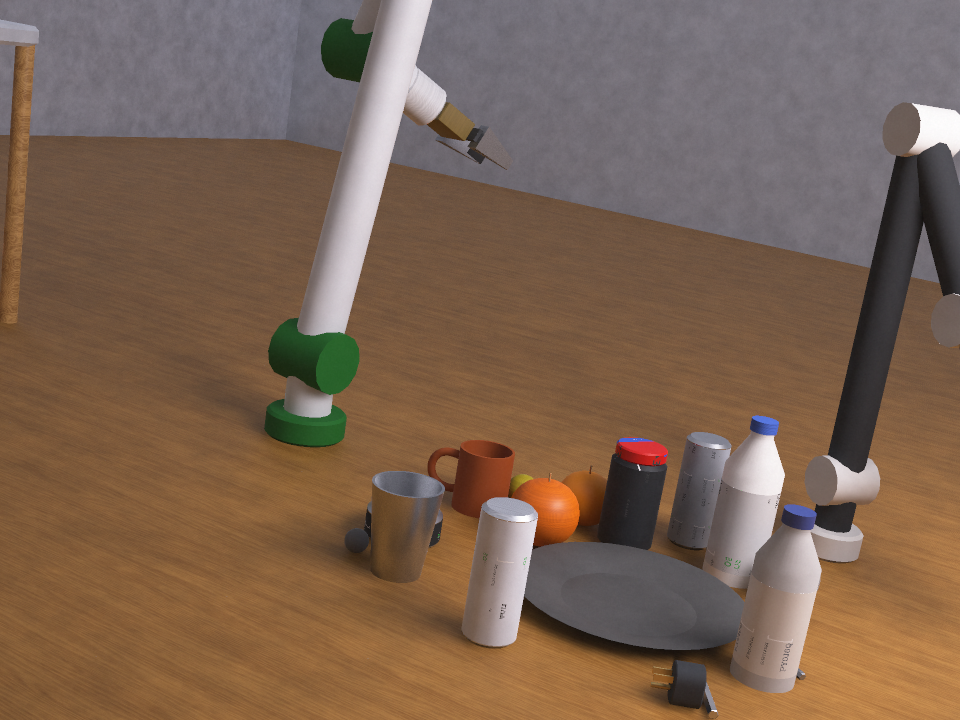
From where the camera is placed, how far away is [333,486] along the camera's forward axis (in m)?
1.513

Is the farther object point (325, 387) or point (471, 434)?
point (471, 434)

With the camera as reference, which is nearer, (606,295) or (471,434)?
(471,434)

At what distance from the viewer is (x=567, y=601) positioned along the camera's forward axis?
1289 millimetres

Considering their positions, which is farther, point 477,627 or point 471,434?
point 471,434

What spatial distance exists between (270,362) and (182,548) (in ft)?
1.378

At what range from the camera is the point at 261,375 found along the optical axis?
75.56 inches

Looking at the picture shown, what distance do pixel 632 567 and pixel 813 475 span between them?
294mm

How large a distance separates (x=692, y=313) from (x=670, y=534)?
1525 millimetres

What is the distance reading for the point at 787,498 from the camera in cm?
173.7

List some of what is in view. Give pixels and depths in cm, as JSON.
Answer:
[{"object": "bottle", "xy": [745, 505], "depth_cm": 138.0}, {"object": "can", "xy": [499, 572], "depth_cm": 114.9}]

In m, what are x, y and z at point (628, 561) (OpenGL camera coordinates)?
(0.166, -0.225, -1.399)

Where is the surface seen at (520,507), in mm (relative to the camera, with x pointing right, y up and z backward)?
(38, -137, -1162)

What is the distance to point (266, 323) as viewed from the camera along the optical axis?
2.238 m

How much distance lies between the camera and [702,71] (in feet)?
14.718

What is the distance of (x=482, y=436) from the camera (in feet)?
5.890

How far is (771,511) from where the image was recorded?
4.555 ft

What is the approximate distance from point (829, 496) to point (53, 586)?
0.888m
